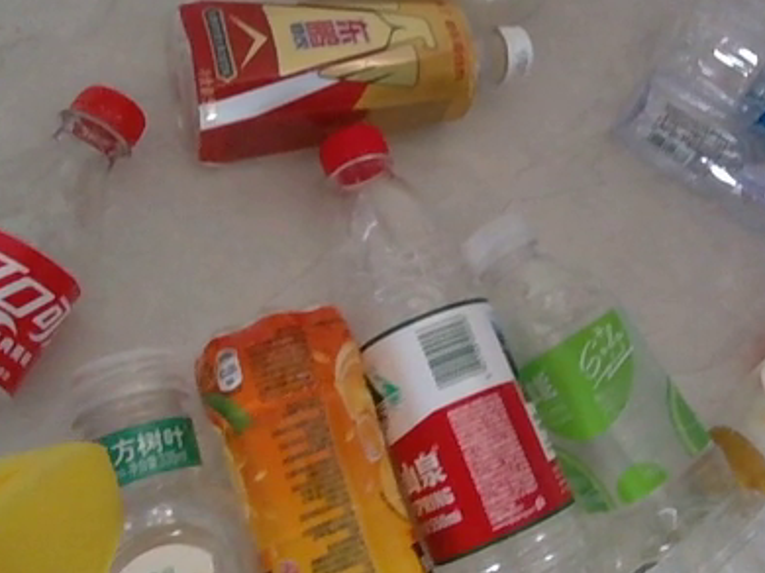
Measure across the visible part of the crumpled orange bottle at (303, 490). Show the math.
True span ≈ 5.5 cm
Endpoints: (244, 509), (392, 463)
Span in pixels = √((392 - 244)² + (509 - 463)²) = 155 px
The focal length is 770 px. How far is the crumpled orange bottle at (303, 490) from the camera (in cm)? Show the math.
Distance from the camera = focal length · true span / span in pixels = 770 · 5.5 / 155 = 27.3 cm
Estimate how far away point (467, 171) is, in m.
0.425
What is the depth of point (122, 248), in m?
0.344
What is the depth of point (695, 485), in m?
0.328
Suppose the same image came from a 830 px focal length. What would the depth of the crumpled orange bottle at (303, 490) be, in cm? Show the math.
Distance from the camera = focal length · true span / span in pixels = 830 · 5.5 / 155 = 29.5 cm
